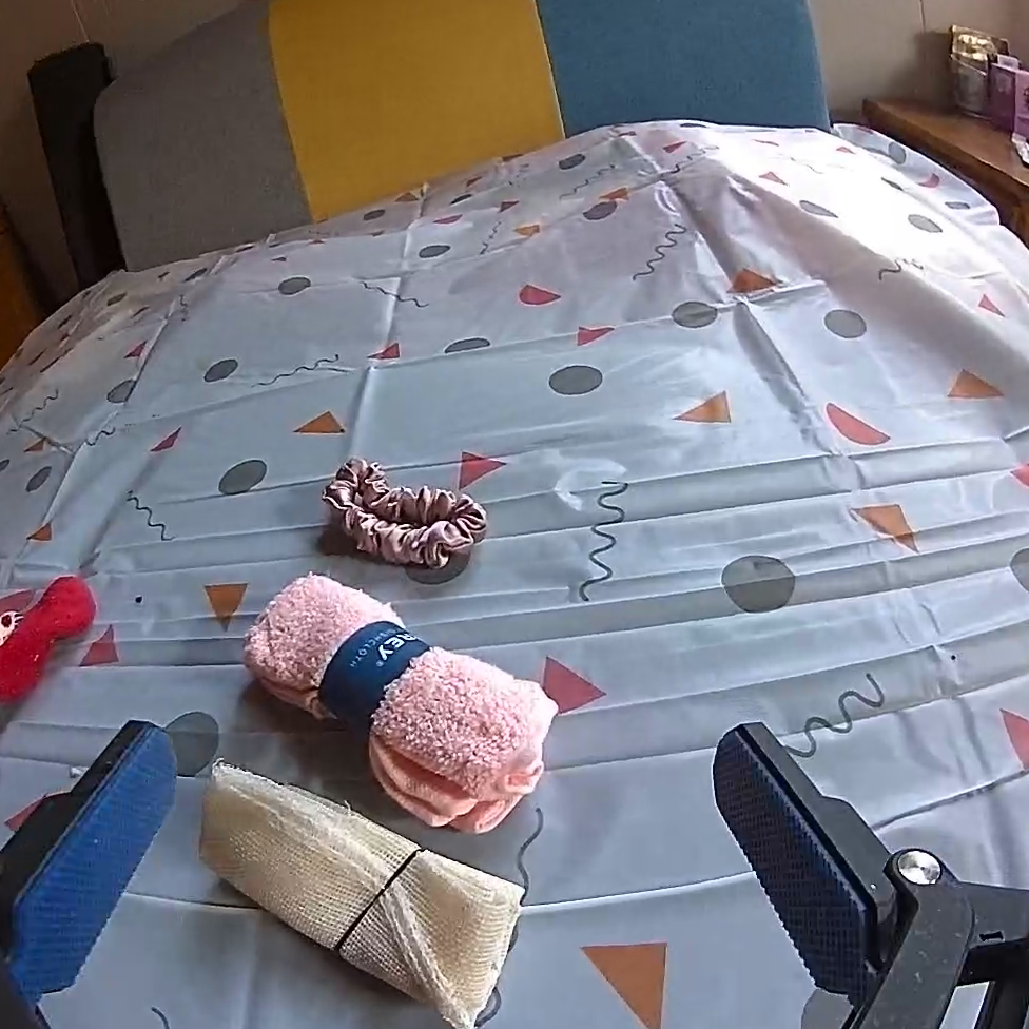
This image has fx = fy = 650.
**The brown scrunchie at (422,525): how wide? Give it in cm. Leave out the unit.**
4

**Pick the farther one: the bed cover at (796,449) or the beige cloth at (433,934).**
bed cover

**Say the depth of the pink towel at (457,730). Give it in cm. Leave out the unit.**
19

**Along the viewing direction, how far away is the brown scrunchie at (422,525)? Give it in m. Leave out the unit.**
0.29

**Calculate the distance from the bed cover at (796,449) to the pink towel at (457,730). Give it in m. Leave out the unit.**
0.21

